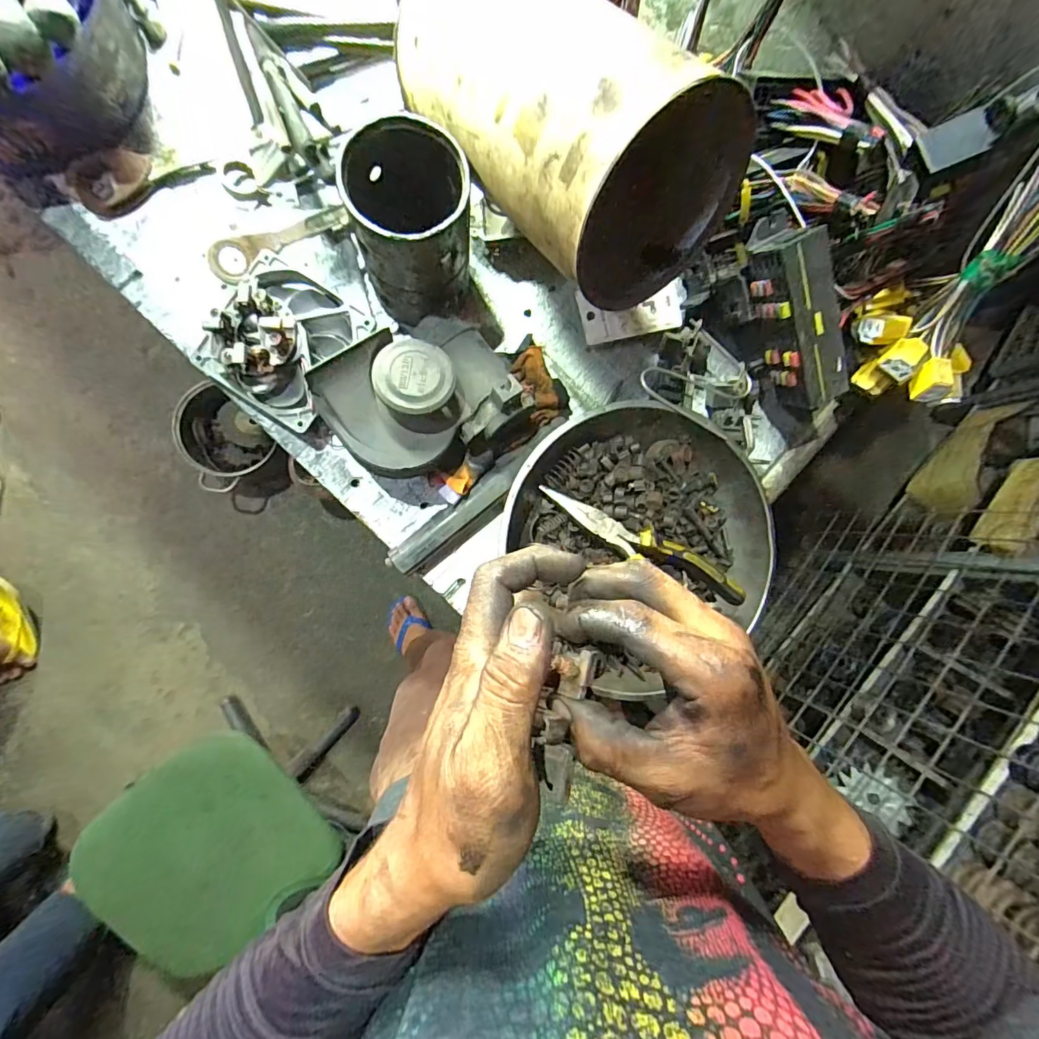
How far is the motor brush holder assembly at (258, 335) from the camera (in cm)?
40.6
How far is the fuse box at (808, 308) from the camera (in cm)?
40.4
